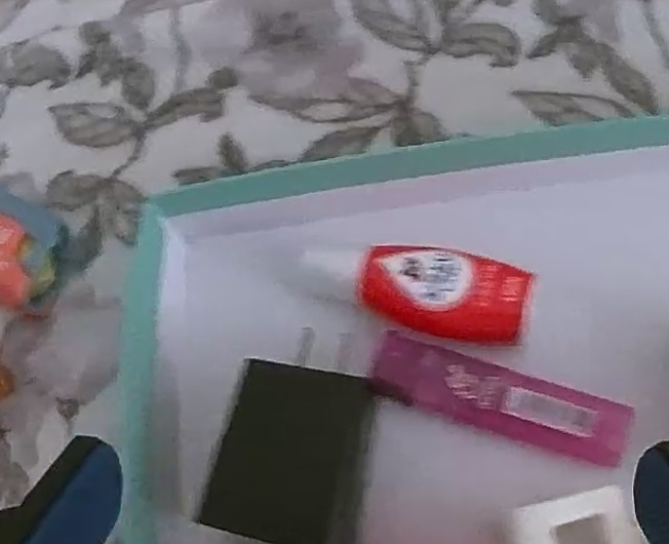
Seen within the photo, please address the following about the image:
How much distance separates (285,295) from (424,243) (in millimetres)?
50

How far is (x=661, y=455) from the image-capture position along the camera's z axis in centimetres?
9.0

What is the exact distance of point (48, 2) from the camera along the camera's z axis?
323mm

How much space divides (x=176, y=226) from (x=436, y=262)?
9.3cm

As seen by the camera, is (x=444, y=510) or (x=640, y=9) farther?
(x=640, y=9)

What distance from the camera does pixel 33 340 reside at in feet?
0.755

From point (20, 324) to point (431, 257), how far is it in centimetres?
16.6

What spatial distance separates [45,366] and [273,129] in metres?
0.130

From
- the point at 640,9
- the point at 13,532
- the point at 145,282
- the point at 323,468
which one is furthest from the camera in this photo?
the point at 640,9

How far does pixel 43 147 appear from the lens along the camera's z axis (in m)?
0.270

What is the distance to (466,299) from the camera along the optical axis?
180mm

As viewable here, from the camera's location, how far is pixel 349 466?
0.160 metres

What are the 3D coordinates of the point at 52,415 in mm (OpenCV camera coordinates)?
(-105, 53, 215)

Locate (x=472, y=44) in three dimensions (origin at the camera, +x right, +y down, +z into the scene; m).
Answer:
(0.057, -0.095, 0.248)

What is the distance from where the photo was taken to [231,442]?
168 mm

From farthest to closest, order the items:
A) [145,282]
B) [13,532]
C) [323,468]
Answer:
[145,282], [323,468], [13,532]

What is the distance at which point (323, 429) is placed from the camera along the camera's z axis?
0.166 meters

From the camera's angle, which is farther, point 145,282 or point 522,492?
point 145,282

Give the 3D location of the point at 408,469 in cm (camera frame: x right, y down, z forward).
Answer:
(2.2, 5.9, 18.2)

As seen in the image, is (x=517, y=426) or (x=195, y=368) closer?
(x=517, y=426)

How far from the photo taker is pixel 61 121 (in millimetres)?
275

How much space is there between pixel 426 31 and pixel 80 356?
192 mm

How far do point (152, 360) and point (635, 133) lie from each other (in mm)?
174
